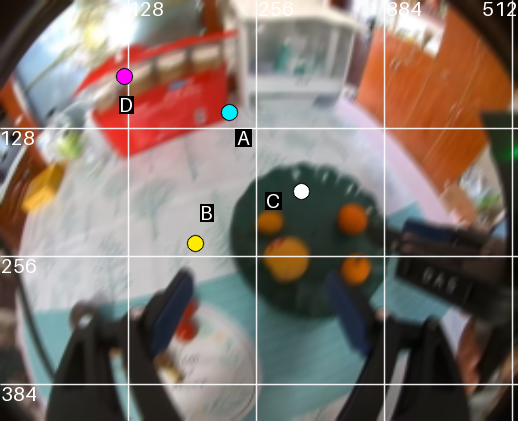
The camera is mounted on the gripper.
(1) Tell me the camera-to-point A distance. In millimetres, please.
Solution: 436 millimetres.
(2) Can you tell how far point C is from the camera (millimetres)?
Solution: 315 millimetres.
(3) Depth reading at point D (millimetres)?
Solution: 227 millimetres.
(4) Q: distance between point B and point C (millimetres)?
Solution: 184 millimetres.
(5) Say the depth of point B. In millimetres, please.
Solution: 284 millimetres.
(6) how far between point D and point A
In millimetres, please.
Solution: 270 millimetres.
